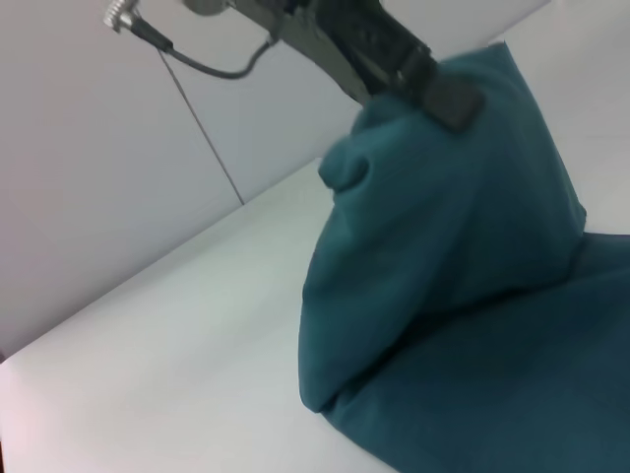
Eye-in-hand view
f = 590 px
Say how far the spot at (545, 413) is from the spot at (91, 308). Answer in cm. 70.6 cm.
Next: depth of the spot at (215, 188) minus depth of the spot at (285, 257). Answer in cm. 27.1 cm.
How far is the spot at (545, 413) from me, looking through this camera (cm)? 30.0 cm.
Less than 100 cm between the lens and the spot at (216, 332)? Yes.
Ranking the spot at (67, 359) and the spot at (468, 296) by distance from the camera, which comes out farther? The spot at (67, 359).
Distance from the spot at (215, 188) to the spot at (216, 332) (cm)? 40.6 cm.
How far is the spot at (285, 257) from the spot at (468, 296) (cm)? 31.2 cm.
For this image, determine the depth of the spot at (91, 308). Answer in cm. 85.3 cm.
